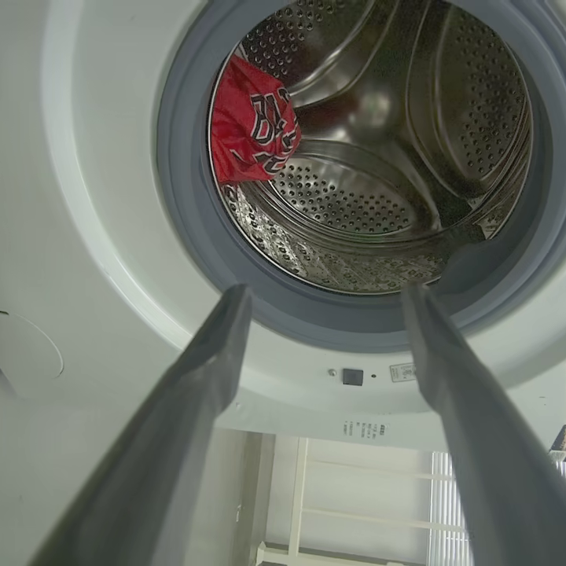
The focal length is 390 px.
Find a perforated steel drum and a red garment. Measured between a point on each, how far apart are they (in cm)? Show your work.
Perforated steel drum: pixel (397, 185), depth ≈ 72.3 cm
Red garment: pixel (254, 123), depth ≈ 41.4 cm
Offset across the image ≈ 20.3 cm
Depth offset = 72.3 − 41.4 = 30.9 cm
Total distance = √(offset across the image² + depth offset²) = √(20.3² + 30.9²) = 37.0 cm
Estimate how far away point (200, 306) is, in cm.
40.9
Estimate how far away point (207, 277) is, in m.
0.385
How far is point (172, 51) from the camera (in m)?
0.283
